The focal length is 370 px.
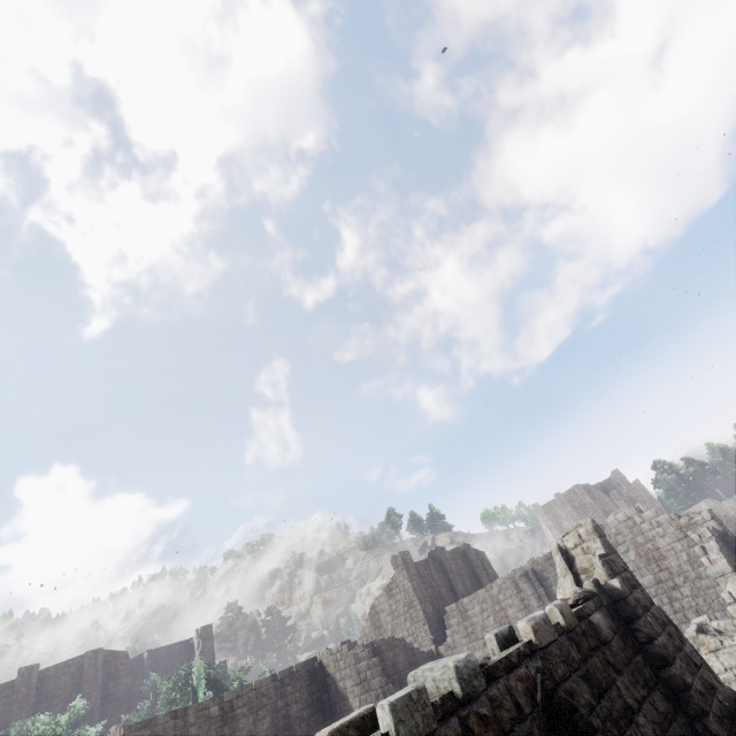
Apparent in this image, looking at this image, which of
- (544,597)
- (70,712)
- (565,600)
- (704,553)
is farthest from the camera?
(70,712)

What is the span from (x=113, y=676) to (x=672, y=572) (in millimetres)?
42673

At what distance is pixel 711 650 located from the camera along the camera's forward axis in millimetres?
9984

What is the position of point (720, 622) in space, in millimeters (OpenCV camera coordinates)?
(10282, 7430, 10734)

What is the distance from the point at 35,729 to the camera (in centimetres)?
2295

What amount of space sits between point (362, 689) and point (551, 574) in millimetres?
12429

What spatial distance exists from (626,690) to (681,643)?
2670 mm

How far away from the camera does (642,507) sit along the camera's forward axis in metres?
65.6

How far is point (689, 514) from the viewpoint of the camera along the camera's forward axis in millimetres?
18719

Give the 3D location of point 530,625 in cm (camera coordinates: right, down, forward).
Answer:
(236, 372, 533)

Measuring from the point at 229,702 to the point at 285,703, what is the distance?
3.07 meters

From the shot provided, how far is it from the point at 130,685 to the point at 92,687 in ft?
9.37

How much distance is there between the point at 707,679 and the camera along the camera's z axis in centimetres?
698

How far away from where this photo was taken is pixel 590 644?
19.8 ft

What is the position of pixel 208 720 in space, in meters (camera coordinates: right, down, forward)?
(-7.48, 16.55, 17.28)

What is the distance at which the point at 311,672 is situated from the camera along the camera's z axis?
2120 centimetres

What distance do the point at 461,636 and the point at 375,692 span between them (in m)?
9.81

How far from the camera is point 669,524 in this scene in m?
18.6

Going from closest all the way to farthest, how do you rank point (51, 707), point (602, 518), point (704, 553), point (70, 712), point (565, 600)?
1. point (565, 600)
2. point (704, 553)
3. point (70, 712)
4. point (51, 707)
5. point (602, 518)

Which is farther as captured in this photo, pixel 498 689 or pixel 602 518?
pixel 602 518

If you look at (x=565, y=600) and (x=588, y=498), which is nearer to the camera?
(x=565, y=600)

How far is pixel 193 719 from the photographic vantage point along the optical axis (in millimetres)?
17000
